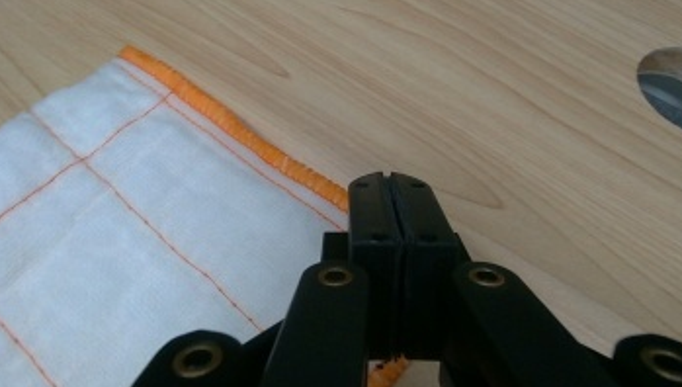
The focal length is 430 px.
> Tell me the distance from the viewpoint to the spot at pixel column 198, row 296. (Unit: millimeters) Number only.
134
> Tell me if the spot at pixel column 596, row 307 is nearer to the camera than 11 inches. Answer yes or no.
yes
